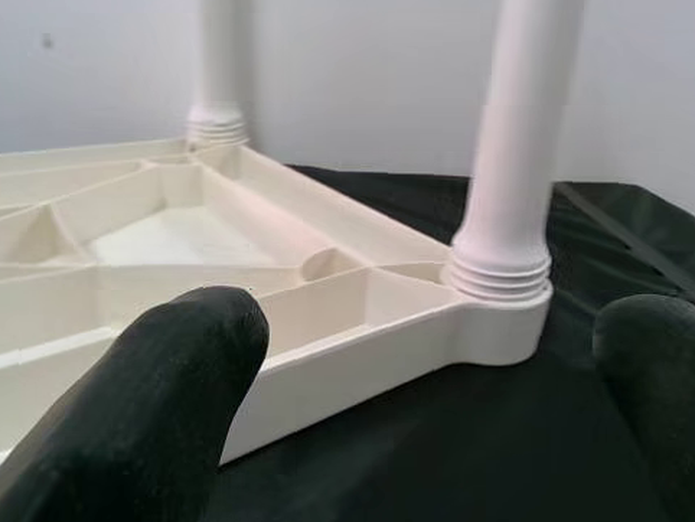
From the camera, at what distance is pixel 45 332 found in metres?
0.282

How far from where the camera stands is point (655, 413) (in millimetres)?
79

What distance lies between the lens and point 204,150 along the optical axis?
20.40 inches

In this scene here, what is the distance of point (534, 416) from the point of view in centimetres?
24.1

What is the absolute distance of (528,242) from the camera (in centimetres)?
26.9

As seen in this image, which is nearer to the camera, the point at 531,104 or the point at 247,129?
the point at 531,104

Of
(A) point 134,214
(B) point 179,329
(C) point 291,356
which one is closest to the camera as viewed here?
(B) point 179,329

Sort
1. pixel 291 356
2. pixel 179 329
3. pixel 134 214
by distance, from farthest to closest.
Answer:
pixel 134 214 > pixel 291 356 > pixel 179 329

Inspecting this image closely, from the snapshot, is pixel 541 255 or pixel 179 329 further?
pixel 541 255

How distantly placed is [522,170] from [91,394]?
0.227 meters

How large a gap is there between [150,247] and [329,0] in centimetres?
27.1

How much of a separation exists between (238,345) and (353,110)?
0.468m

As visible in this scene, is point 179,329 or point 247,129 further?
point 247,129

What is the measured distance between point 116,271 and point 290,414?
0.133 meters

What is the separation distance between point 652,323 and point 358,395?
0.562ft

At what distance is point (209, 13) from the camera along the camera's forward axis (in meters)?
0.497

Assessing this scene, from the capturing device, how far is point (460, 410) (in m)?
0.248

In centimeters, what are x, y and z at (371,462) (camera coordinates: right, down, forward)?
(0.9, 7.6, 22.0)

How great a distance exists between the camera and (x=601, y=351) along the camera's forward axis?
0.313 feet

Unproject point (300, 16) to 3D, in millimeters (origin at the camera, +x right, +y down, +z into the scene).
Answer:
(-40, -211, 506)

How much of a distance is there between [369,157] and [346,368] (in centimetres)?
34.2

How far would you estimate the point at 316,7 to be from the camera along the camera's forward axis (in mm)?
505

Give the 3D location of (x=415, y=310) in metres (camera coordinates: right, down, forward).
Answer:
(0.034, 0.025, 0.288)
